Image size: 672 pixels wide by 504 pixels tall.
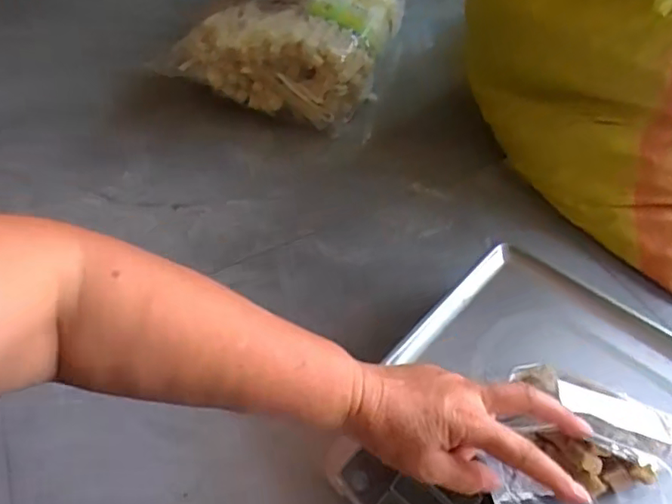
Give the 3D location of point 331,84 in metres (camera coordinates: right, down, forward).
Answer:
(-0.009, -0.289, 0.980)

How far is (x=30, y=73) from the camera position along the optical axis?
1252 millimetres

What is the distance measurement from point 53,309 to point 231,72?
0.79 metres

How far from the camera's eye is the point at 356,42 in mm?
987

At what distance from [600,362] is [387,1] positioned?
803 millimetres

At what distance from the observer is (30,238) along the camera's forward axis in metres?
0.29

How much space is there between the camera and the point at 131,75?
3.517 ft

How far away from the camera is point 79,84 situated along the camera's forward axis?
46.51 inches

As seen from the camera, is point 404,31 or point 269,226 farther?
point 404,31

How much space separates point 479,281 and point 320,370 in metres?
0.36

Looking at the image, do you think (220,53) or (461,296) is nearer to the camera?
(461,296)

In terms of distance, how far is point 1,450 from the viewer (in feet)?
2.19

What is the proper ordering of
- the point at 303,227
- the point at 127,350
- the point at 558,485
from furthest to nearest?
1. the point at 303,227
2. the point at 558,485
3. the point at 127,350

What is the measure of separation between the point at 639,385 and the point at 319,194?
505 mm

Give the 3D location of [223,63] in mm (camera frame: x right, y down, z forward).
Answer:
(-198, -334, 990)

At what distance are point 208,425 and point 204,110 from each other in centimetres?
57.6

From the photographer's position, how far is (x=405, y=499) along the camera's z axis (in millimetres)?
603

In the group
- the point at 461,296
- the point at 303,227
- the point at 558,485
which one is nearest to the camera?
the point at 558,485

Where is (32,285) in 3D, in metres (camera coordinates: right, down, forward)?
(-0.153, 0.017, 0.281)

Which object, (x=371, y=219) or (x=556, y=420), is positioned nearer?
(x=556, y=420)

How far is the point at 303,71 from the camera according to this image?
3.176 feet

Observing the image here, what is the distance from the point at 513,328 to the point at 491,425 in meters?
0.29

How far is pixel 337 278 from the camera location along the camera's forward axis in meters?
0.86
